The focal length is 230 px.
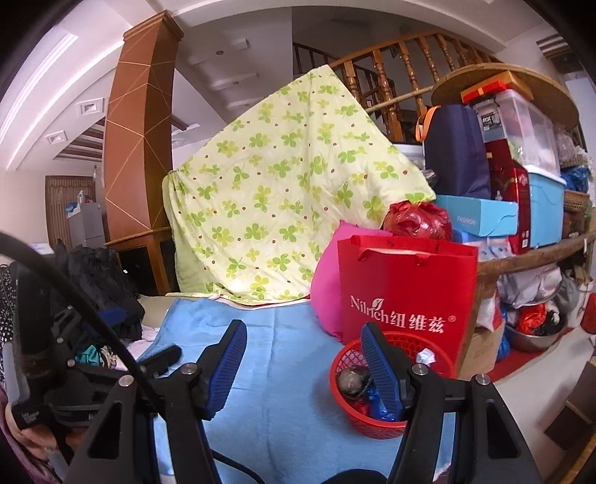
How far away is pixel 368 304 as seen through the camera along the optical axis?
0.524 metres

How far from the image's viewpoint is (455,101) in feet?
2.501

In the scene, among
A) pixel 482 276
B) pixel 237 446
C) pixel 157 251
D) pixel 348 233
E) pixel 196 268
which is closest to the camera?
pixel 237 446

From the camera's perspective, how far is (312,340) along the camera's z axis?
72.1cm

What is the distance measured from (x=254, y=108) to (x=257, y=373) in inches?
55.55

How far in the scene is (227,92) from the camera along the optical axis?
2.829 metres

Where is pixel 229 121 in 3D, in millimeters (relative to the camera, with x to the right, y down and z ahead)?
(-1399, -2743, 3669)

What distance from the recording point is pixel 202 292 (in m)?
1.290

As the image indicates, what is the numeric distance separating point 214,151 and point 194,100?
8.027ft

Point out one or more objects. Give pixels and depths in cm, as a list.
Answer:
- grey ball [352,380]: 34.8 cm
- basket [346,398]: 33.9 cm

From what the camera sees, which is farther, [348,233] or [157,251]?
[157,251]

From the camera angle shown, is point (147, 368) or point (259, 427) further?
point (259, 427)

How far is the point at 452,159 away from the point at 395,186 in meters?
0.242

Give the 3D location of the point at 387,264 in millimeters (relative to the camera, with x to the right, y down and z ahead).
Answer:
(172, 3, 442)

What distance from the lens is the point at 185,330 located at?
84.8 centimetres

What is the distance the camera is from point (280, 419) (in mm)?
418

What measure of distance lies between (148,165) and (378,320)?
1404 mm

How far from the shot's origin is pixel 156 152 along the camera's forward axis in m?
1.111
